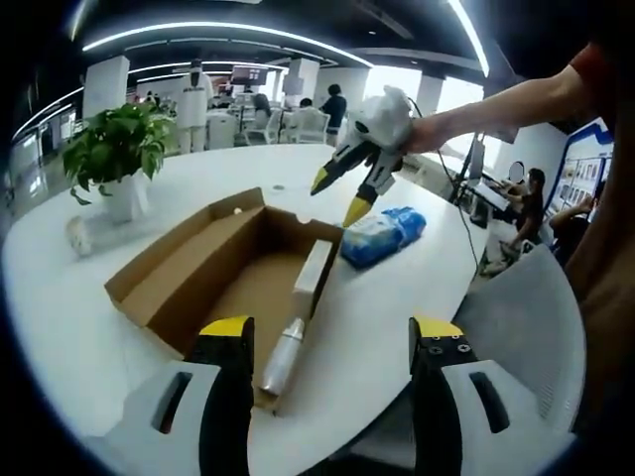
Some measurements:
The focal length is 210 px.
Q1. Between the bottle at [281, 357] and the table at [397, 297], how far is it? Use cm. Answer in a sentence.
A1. The segment joining the table at [397, 297] and the bottle at [281, 357] has a length of 23.8 cm.

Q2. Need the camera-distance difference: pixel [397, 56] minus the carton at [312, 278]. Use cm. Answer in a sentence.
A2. Compared with the carton at [312, 278], pixel [397, 56] is farther from the lens by 346.5 cm.

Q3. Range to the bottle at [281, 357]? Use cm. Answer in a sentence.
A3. The distance from the camera to the bottle at [281, 357] is 20.9 cm.

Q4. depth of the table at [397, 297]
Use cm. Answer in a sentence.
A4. The table at [397, 297] has a depth from the camera of 35.9 cm.

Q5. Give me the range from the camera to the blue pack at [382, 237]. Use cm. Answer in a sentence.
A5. In this image, the depth of the blue pack at [382, 237] is roughly 41.2 cm.

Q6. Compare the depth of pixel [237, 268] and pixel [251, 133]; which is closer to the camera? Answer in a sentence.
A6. Looking at pixel [237, 268] and pixel [251, 133], the camera sits closer to pixel [237, 268].

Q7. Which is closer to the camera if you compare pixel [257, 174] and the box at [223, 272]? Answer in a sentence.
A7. Of pixel [257, 174] and the box at [223, 272], nearest the camera position is the box at [223, 272].

